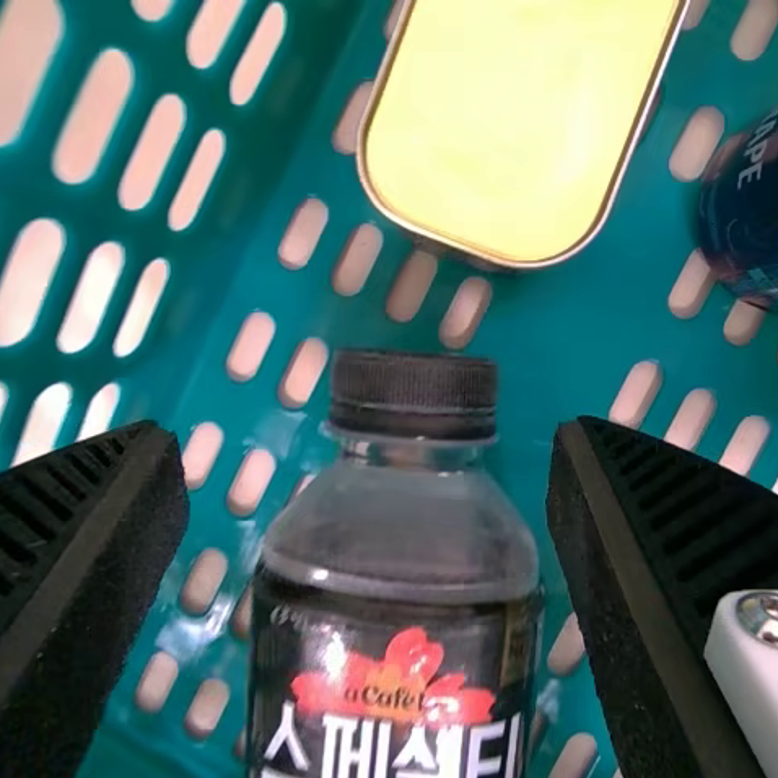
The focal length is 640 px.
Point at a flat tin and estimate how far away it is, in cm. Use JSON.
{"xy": [526, 122], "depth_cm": 13.5}
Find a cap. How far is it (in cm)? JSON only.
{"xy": [412, 396], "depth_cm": 13.1}
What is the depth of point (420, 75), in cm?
13.5
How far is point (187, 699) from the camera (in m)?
0.200
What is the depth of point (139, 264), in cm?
14.7
